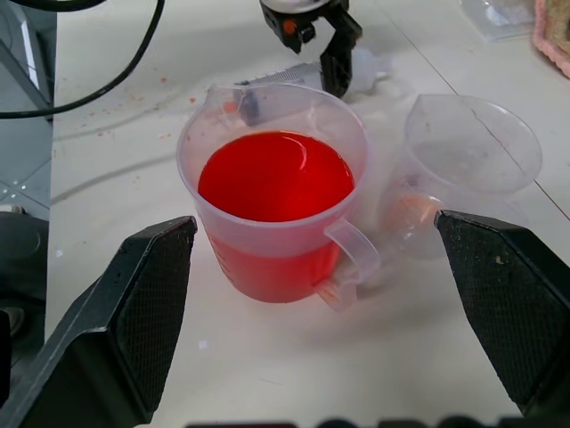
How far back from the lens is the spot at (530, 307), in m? The spot at (530, 307) sits about 0.065 m away.
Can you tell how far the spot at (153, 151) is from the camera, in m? Close to 0.304 m.
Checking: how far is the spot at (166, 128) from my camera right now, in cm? 31.8 cm.
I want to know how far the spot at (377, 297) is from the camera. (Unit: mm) It's roughly 232 mm from the lens.
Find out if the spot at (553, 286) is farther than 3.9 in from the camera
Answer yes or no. no
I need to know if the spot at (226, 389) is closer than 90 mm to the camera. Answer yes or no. no
